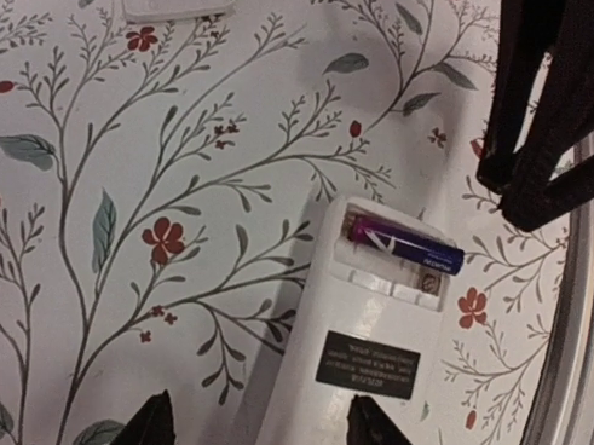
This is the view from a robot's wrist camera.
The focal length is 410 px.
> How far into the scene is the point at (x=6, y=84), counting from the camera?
The camera is 0.131 m from the point at (x=6, y=84).
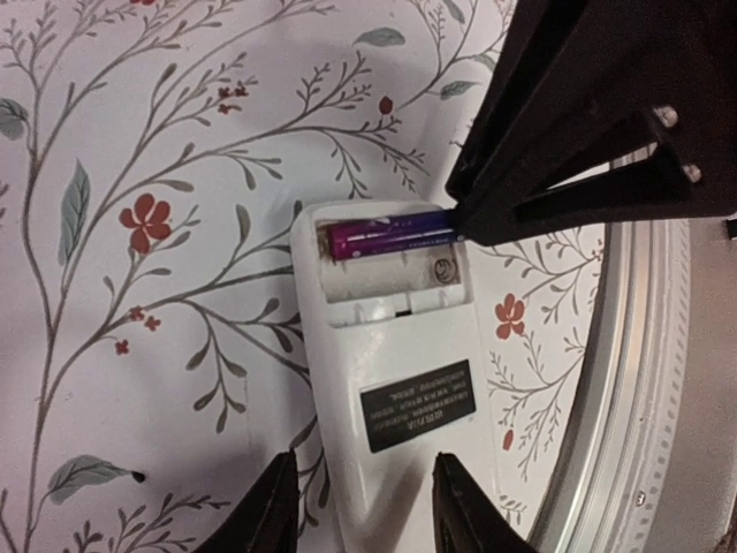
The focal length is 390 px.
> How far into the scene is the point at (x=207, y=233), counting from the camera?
The camera is 0.102 m from the point at (x=207, y=233).
